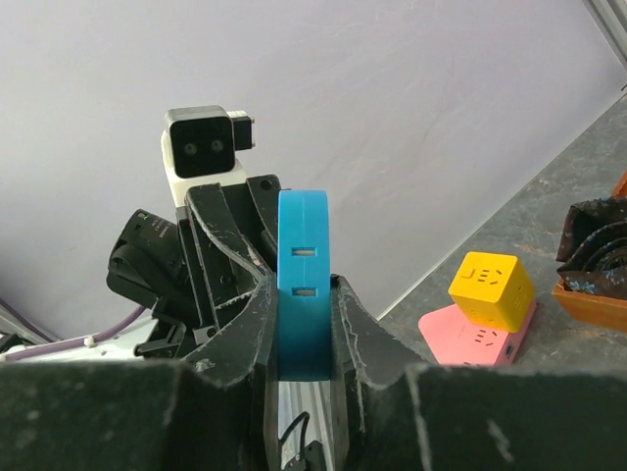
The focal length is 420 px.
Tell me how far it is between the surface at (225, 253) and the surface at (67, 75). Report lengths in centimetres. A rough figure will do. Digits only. 53
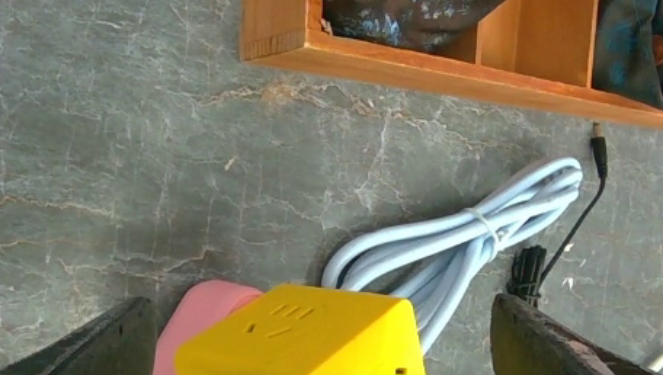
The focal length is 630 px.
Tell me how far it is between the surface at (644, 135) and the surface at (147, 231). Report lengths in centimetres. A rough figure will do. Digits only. 37
